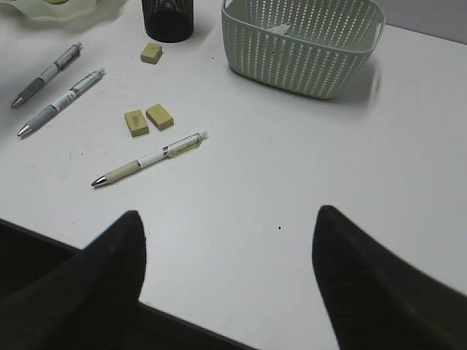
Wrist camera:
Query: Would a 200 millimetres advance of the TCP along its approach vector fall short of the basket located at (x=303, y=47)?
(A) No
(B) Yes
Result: B
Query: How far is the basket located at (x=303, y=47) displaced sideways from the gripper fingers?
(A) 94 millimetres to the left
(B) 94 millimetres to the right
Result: B
